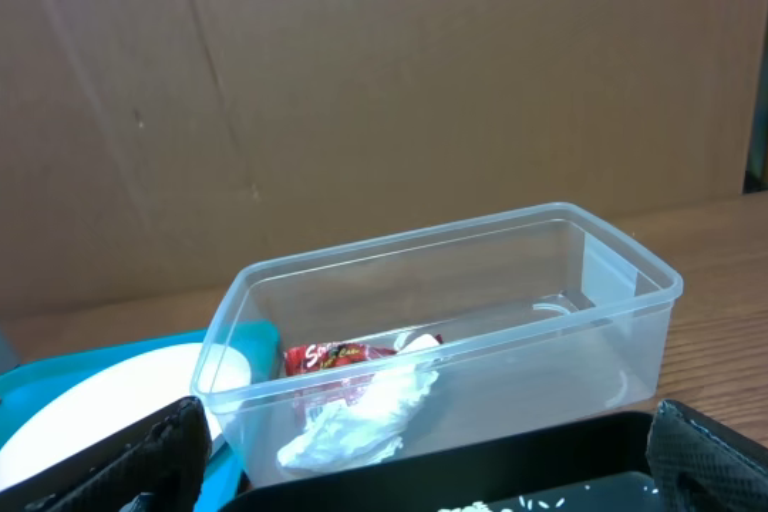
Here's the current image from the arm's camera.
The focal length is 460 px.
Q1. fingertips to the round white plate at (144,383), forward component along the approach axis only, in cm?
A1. About 26.0 cm.

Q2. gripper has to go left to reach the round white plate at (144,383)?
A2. Yes.

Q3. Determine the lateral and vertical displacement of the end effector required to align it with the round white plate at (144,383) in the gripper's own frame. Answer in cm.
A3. Left 26.2 cm / down 21.2 cm.

